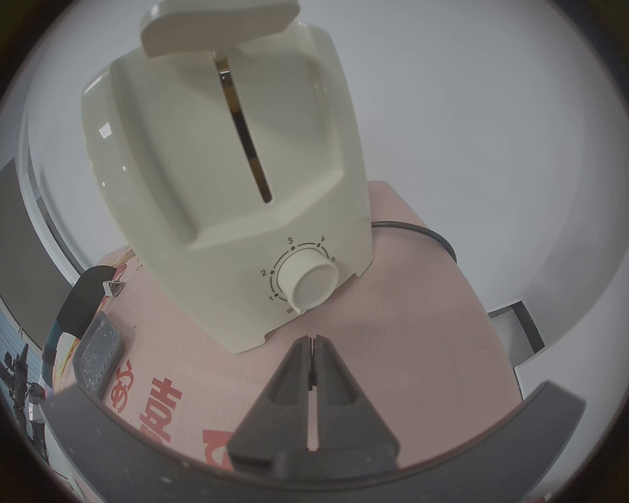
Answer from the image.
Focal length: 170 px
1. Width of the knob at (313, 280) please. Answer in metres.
It's about 0.026 metres across.
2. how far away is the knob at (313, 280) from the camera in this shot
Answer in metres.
Looks like 0.078 metres.
